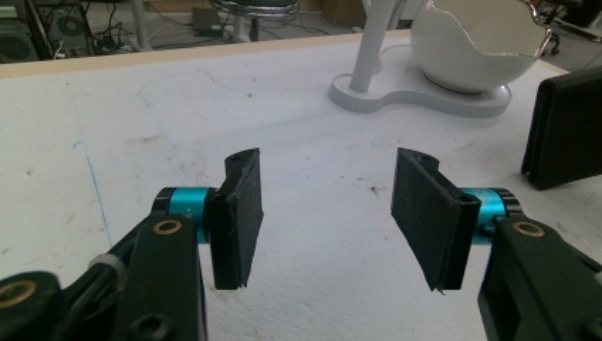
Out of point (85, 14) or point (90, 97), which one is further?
point (85, 14)

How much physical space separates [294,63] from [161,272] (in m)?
0.351

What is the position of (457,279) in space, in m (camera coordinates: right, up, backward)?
(0.041, -0.029, -0.081)

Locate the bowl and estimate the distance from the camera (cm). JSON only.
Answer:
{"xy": [474, 54], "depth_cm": 29.9}

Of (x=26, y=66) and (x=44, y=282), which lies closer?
(x=44, y=282)

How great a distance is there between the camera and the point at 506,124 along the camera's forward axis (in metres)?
0.342

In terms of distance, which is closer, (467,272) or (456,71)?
(467,272)

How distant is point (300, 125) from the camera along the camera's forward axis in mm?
278

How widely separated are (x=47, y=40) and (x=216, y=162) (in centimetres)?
142.4

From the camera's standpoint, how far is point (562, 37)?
10.907 ft

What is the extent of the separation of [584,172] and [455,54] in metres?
0.154

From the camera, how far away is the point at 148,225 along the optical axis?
0.228 ft

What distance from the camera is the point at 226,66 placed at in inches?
13.44

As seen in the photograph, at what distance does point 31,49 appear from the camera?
1054 millimetres

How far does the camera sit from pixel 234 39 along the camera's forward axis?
1905mm

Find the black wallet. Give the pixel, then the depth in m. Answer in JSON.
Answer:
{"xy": [568, 128], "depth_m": 0.241}

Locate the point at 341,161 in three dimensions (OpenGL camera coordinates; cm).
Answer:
(3.2, 0.8, -25.0)

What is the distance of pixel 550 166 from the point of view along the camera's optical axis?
254mm

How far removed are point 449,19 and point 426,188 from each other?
281mm
